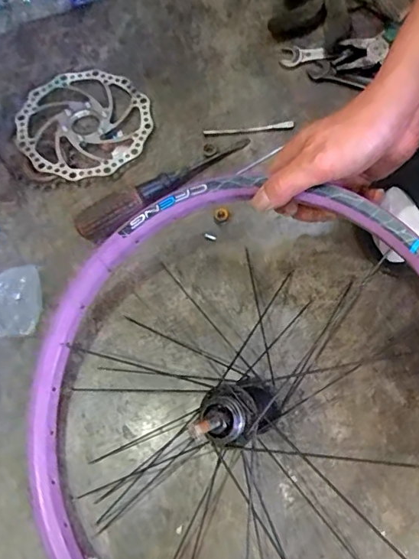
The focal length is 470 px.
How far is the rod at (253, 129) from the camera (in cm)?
55.4
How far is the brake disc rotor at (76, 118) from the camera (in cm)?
55.3
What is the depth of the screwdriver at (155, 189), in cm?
52.3
